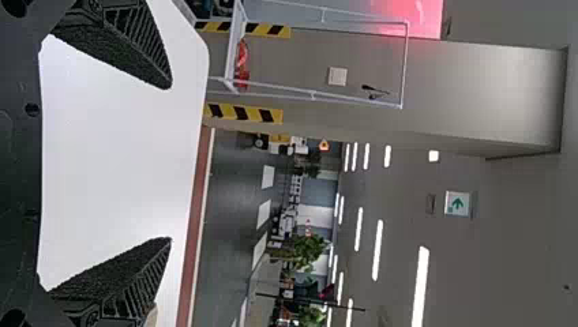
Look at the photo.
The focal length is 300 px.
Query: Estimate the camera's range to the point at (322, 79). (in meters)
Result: 2.113 meters
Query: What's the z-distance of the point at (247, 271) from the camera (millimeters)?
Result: 6056 millimeters
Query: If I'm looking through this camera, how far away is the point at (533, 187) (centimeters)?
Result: 217.8 centimeters
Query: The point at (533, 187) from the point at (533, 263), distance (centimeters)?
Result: 55.2 centimeters
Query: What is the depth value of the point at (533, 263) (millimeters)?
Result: 2102 millimeters
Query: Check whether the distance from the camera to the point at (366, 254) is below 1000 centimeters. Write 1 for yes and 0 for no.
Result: 1
